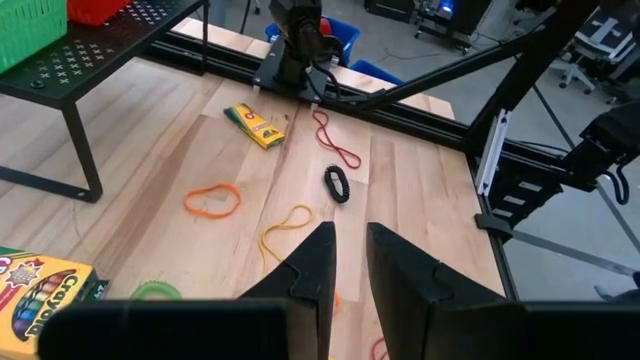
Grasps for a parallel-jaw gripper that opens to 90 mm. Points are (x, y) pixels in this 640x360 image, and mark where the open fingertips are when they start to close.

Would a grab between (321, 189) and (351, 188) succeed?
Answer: Yes

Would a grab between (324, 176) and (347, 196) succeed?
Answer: No

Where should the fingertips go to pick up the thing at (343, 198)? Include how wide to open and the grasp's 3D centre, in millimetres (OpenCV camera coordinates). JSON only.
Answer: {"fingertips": [[319, 189], [352, 186]], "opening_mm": 53, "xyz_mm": [20, 7, 461]}

